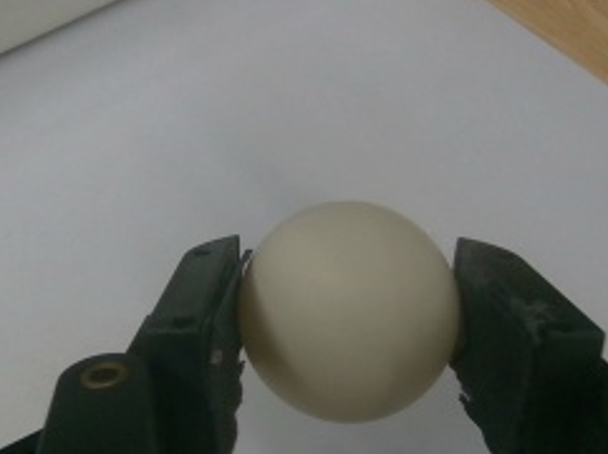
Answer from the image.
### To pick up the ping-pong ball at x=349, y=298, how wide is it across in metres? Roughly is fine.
about 0.04 m

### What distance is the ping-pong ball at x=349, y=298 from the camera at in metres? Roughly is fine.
about 0.09 m

